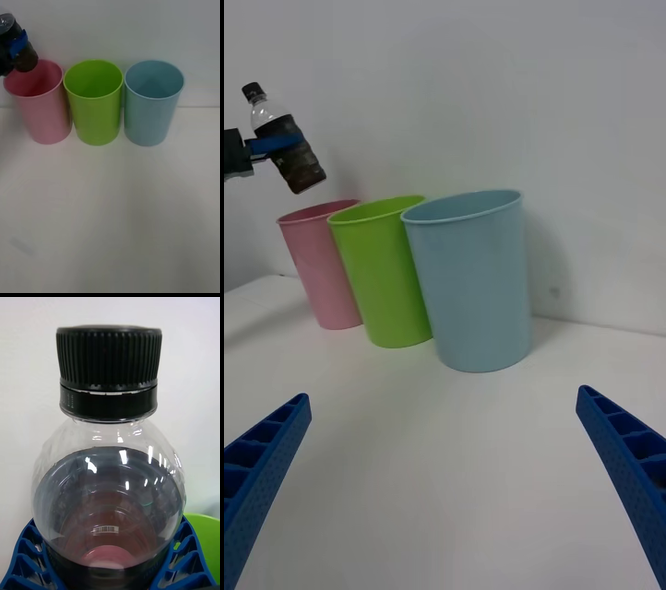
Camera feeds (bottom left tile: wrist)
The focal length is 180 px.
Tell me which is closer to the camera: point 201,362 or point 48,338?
point 48,338

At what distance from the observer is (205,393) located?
26.7 cm

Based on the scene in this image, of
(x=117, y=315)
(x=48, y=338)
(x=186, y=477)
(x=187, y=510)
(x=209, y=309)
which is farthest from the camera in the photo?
(x=187, y=510)

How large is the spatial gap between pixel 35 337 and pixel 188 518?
34.7 centimetres

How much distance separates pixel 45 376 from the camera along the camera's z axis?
0.18 m

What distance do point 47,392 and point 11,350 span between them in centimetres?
4.9

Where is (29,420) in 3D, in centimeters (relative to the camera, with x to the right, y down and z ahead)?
(-8.4, -2.6, 18.9)

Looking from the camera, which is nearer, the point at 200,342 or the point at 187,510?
the point at 200,342

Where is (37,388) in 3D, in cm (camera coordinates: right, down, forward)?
(-7.4, -5.7, 18.4)

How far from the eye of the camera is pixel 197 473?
1.036ft

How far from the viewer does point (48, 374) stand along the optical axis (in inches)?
7.27

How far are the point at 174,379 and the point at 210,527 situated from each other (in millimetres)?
259

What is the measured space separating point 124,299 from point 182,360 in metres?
0.10

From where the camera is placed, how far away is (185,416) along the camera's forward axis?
0.27 meters

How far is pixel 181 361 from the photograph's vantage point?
240 mm

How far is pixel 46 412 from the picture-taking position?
0.632 ft

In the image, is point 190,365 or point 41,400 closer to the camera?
point 41,400

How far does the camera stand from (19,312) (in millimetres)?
164

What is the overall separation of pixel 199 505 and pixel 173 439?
17.0 cm

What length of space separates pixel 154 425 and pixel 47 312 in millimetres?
177

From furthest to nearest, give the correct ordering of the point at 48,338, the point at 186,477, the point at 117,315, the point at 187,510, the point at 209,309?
the point at 187,510, the point at 186,477, the point at 209,309, the point at 117,315, the point at 48,338

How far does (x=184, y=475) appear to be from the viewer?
30.4cm

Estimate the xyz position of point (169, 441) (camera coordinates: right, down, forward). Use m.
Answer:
(0.092, -0.004, 0.273)
